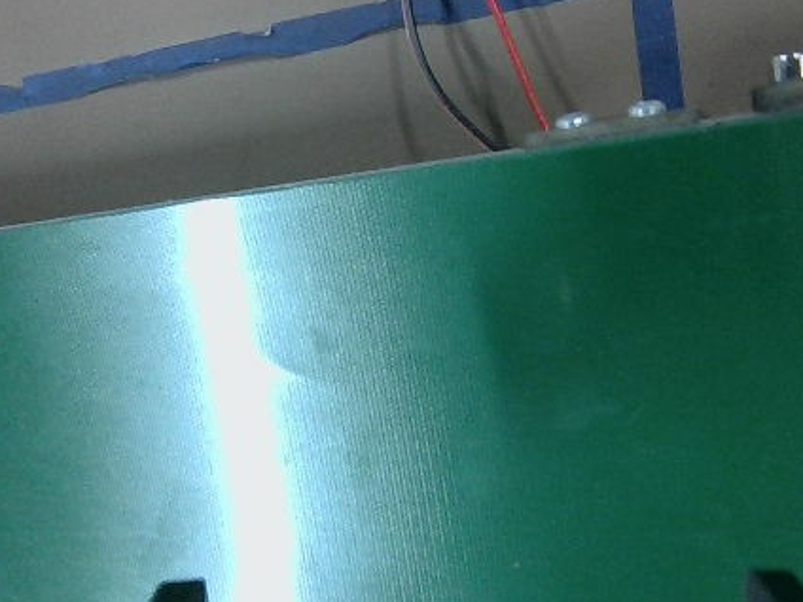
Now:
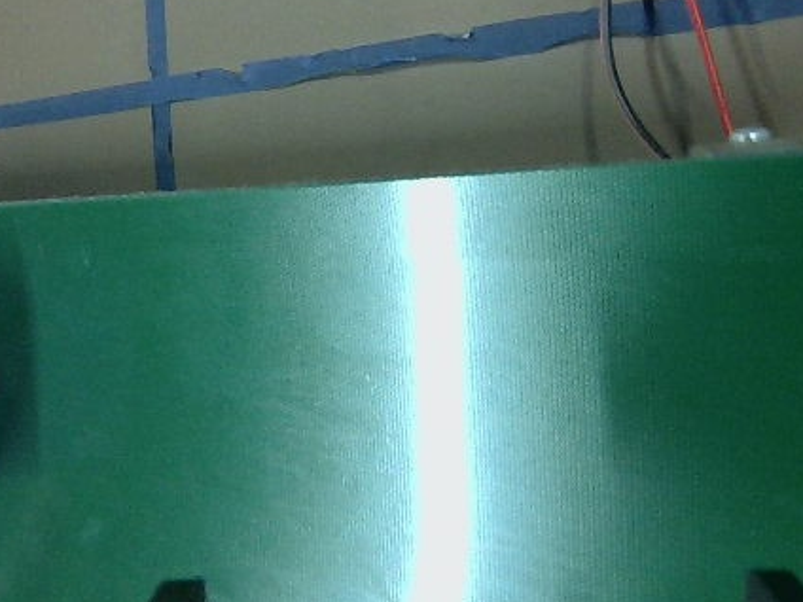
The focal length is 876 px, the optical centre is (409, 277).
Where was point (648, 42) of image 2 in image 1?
[448, 29]
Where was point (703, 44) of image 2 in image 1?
[502, 27]
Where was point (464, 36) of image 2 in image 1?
[266, 34]
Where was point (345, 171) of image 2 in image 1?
[157, 180]
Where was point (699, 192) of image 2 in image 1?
[537, 179]
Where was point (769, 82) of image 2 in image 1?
[562, 59]
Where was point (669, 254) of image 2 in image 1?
[516, 238]
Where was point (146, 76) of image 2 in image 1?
out of view
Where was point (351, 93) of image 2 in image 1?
[151, 100]
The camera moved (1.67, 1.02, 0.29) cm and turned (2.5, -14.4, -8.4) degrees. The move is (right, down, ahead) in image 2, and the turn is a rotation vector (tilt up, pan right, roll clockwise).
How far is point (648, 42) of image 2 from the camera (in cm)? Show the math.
In image 1: (448, 29)
Lens distortion: small
Corrected for the turn = (448, 29) rotated by (-2.5, 14.4, 8.4) degrees = (709, 84)
Parallax in x = 709 - 648 = 61 px
Pixels from centre = 709 - 409 = 300 px
Depth = (focal length * move right - pixels from centre * move ahead) / parallax = (876 * 1.67 - 300 * 0.29) / 61 = (1462.92 - 87) / 61 = 1375.92 / 61 = 22.6 cm
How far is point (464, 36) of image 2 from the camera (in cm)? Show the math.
In image 1: (266, 34)
Lens distortion: small
Corrected for the turn = (266, 34) rotated by (-2.5, 14.4, 8.4) degrees = (521, 74)
Parallax in x = 521 - 464 = 57 px
Pixels from centre = 521 - 409 = 112 px
Depth = (focal length * move right - pixels from centre * move ahead) / parallax = (876 * 1.67 - 112 * 0.29) / 57 = (1462.92 - 32.48) / 57 = 1430.44 / 57 = 25.1 cm
